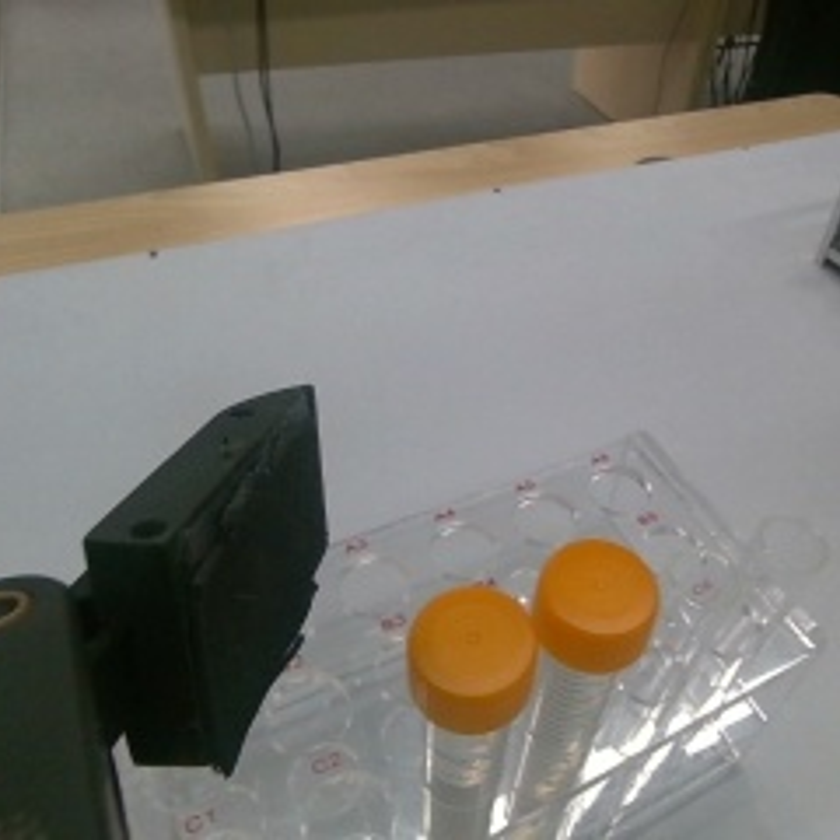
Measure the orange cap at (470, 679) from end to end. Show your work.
Physical size ≈ 2.2 cm
Edges: (470, 586), (470, 733)
Size in pixels = 733 - 586 = 147 px
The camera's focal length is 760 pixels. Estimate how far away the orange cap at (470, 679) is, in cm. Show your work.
Distance = focal length · physical size / size in pixels = 760 · 2.2 / 147 = 11.4 cm
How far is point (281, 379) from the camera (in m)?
0.333
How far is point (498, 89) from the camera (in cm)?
220.9
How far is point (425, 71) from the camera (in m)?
2.252
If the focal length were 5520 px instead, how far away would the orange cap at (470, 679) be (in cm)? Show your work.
Distance = focal length · physical size / size in pixels = 5520 · 2.2 / 147 = 82.6 cm
